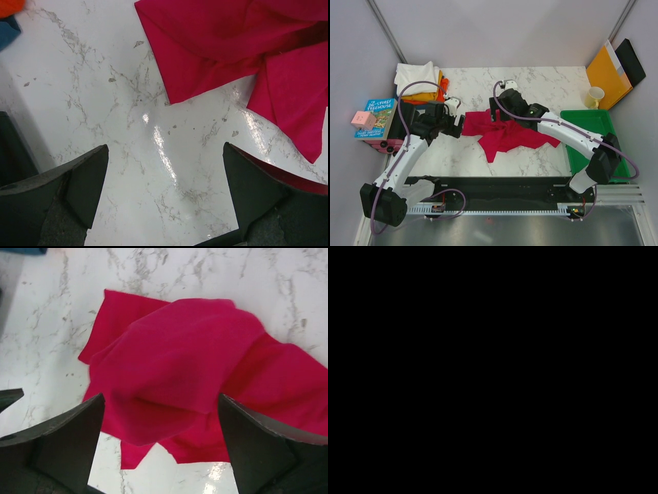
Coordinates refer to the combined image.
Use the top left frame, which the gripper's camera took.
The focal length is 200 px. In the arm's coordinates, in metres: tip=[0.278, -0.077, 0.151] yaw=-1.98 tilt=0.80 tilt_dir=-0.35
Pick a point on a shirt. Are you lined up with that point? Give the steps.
Shirt: at (215, 51)
Spot straight below the gripper: (172, 128)
Gap right in the picture ~ 0.056 m
Gap up in the picture ~ 0.100 m
Picture right, in the arm's axes = (cos(yaw), sin(yaw)) = (cos(-1.98), sin(-1.98)) = (-0.398, -0.917)
Picture up, in the arm's axes = (-sin(yaw), cos(yaw)) = (0.917, -0.398)
Move = gap right * picture right + gap up * picture up = 0.056 * (-0.398, -0.917) + 0.100 * (0.917, -0.398) = (0.069, -0.091) m
Target = tip + move = (0.278, -0.077) + (0.069, -0.091) = (0.347, -0.168) m
Distance to move = sqrt(0.069**2 + (-0.091)**2) = 0.114 m
Lined up (within 0.02 m)? 0.114 >= 0.02, so no
